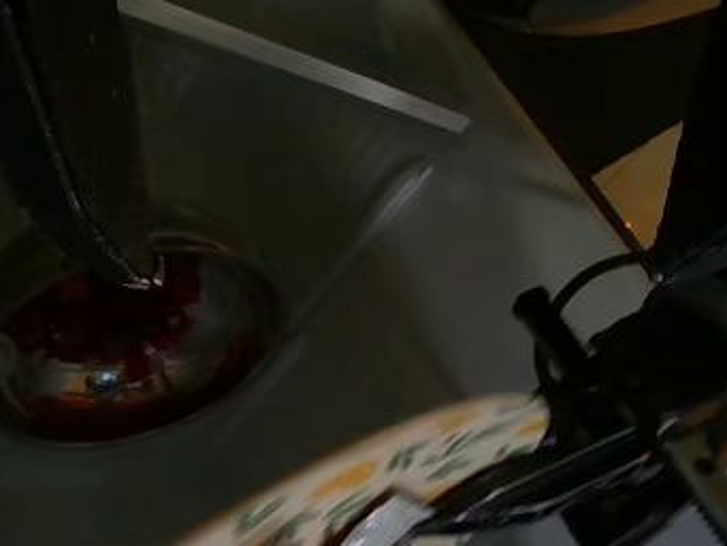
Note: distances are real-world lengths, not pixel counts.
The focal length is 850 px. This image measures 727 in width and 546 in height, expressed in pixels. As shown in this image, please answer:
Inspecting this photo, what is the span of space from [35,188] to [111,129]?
0.036 feet

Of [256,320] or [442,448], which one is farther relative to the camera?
[256,320]

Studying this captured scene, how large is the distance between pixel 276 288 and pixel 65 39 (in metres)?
0.41

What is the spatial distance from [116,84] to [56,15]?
1.6cm

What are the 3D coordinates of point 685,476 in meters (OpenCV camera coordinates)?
(0.099, 0.063, 0.255)

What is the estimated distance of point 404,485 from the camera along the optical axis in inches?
7.90

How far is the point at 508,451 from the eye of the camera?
0.748 feet

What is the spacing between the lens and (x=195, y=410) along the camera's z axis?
50.2 cm

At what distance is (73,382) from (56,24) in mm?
422

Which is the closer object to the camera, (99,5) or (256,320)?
(99,5)

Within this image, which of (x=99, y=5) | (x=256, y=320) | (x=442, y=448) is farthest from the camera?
(x=256, y=320)

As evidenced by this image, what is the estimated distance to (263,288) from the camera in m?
0.48

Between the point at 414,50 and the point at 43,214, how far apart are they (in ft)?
1.67

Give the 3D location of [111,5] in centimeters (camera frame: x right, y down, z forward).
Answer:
(-2.5, -2.6, 8.5)

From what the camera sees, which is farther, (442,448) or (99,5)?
(442,448)

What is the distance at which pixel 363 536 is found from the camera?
8.11 inches

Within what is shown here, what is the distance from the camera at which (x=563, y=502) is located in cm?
24.7

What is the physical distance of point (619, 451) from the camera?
251 millimetres

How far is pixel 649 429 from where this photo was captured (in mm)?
251

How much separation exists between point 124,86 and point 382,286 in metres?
0.48

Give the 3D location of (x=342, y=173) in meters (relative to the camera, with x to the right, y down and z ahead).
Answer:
(-0.014, -0.062, 0.548)

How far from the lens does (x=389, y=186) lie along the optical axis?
22.24 inches

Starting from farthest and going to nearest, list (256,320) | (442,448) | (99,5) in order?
1. (256,320)
2. (442,448)
3. (99,5)
